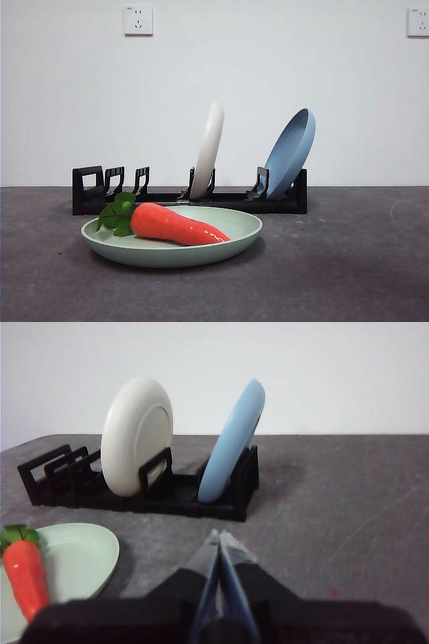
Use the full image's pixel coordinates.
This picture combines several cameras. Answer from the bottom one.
Is the spot at <129, 605> further away from the camera than the spot at <199, 448>?

No

From the camera, how far is the green plate located at <77, 559>? Roughly is fine.

Around 392 millimeters

Taking depth into account, what's the distance between the green plate located at <77, 559> and the spot at <199, 448>? Roughly is fine.

Around 420 millimeters

Estimate the extra distance from the camera to the plate rack located at <168, 497> compared with the spot at <51, 601>. Roughly is fine.

Around 183 millimeters

What is the depth value of the spot at <225, 447>? Roughly is fine.

Around 373 millimeters

